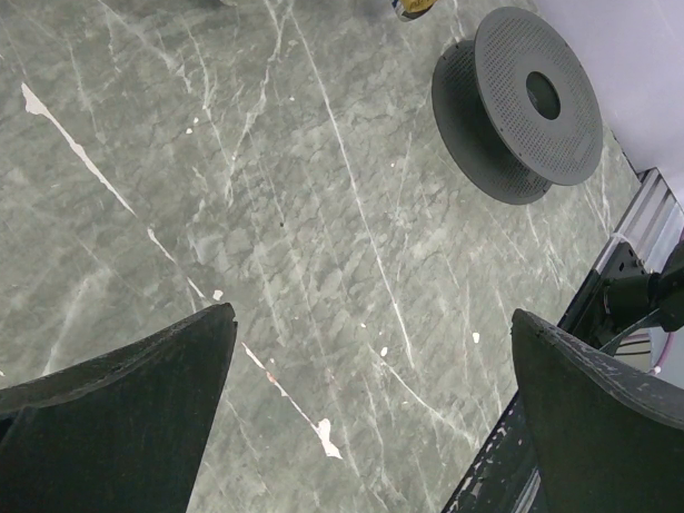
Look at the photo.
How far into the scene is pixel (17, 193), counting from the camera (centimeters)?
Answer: Around 30.5 cm
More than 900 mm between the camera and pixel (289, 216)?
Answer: No
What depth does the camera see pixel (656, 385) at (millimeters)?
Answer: Around 83 mm
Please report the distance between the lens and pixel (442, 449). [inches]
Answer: Around 15.9 in
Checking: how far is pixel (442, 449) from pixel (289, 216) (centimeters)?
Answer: Around 23.5 cm
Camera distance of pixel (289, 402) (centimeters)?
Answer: Around 35.3 cm
